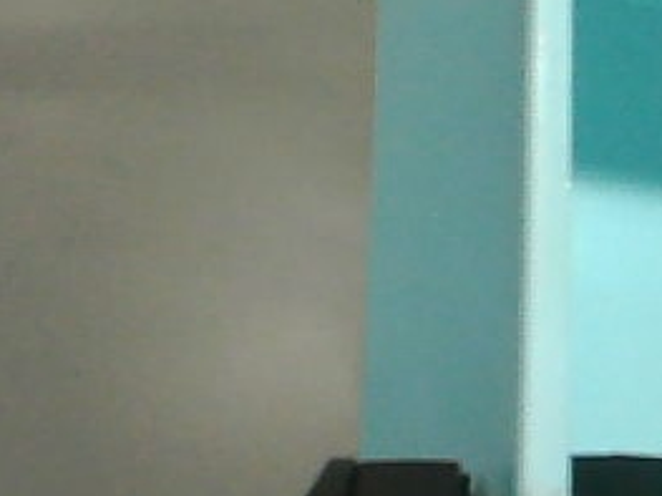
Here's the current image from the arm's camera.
the point at (91, 489) depth ... 55.3 inches
the point at (411, 182) depth ... 7.7 inches
the point at (537, 451) depth ... 4.1 inches
the point at (18, 290) depth ... 57.1 inches
the point at (610, 250) depth ... 8.9 inches
the point at (426, 225) depth ... 6.7 inches
